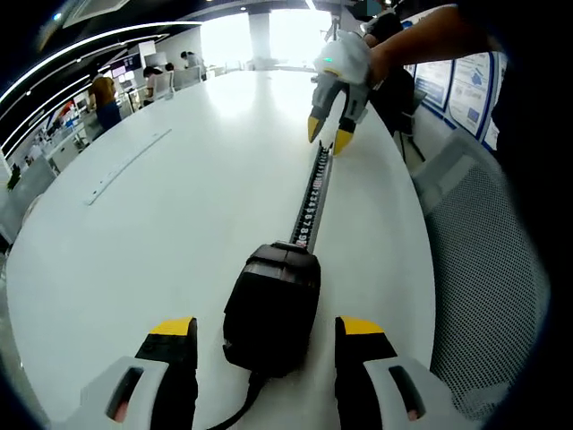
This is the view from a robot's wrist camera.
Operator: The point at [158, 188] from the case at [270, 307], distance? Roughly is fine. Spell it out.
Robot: Twenty-seven centimetres
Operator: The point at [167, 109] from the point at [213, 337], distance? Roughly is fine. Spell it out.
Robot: Eighty-one centimetres
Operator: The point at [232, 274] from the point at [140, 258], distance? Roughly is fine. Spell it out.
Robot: Twelve centimetres
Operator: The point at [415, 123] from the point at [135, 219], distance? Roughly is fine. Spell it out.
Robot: Three hundred eleven centimetres
